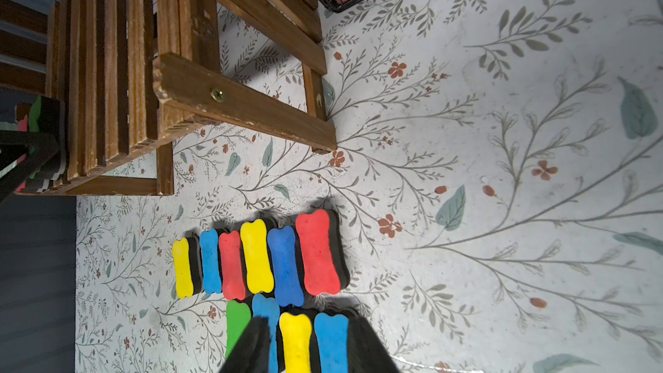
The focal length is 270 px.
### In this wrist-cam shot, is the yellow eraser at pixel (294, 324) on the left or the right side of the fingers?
Left.

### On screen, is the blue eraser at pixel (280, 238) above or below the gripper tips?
Above.

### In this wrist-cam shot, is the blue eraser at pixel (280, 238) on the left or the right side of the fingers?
Left.

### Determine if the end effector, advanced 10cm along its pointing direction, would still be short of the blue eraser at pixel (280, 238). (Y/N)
Y.

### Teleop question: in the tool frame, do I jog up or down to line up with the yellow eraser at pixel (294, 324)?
Down.

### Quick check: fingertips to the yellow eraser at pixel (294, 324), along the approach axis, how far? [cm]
~10.7cm.

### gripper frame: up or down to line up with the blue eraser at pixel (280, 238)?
Down.

